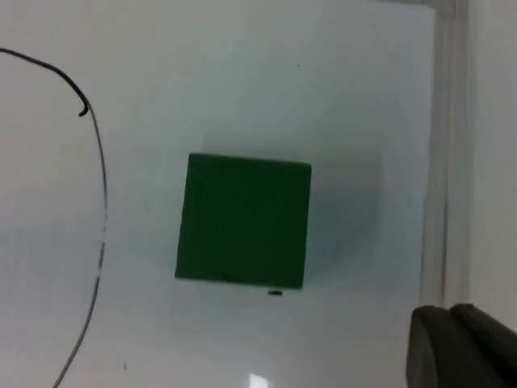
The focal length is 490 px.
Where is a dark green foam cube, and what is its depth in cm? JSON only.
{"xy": [243, 234], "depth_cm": 19.3}
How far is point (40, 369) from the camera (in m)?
0.234
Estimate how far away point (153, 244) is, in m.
0.245
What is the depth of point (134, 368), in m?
0.233
